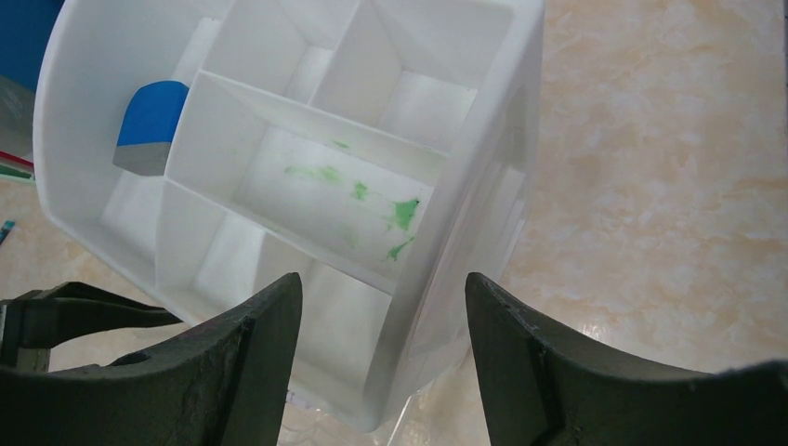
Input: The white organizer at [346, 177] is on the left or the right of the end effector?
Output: left
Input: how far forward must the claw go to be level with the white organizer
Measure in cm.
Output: 6.9
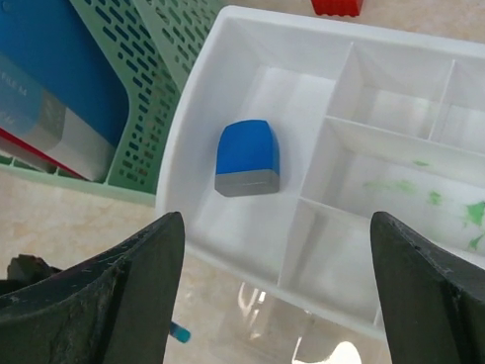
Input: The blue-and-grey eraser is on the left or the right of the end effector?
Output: left
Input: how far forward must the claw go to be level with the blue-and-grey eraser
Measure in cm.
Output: 12.2
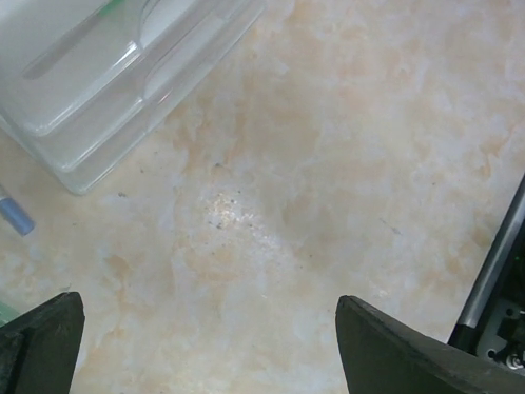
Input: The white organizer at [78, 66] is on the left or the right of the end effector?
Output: left
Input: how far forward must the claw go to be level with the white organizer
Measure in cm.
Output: 12.9
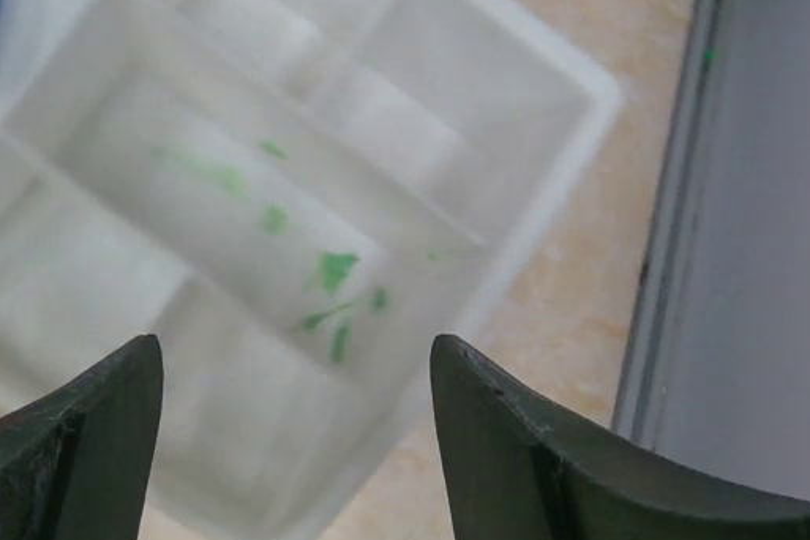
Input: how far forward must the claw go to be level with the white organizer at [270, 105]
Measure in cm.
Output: 8.2
